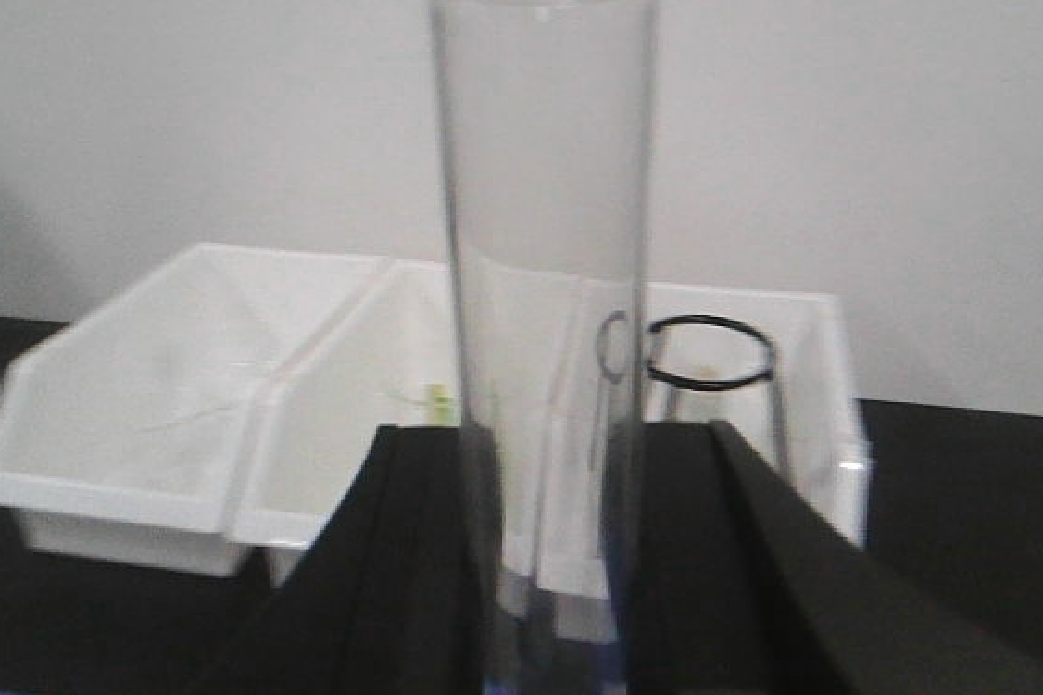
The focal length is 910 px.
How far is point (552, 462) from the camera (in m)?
0.09
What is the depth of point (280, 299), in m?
0.68
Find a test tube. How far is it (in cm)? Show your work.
Position in the image: (541, 201)
Endpoints: (454, 333), (641, 333)
Apparent size = 641 − 454 = 187 px
Real size ≈ 2.0 cm
Distance = focal length × real size ÷ apparent size = 910 × 2.0 ÷ 187 = 9.7 cm
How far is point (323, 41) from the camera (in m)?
0.67
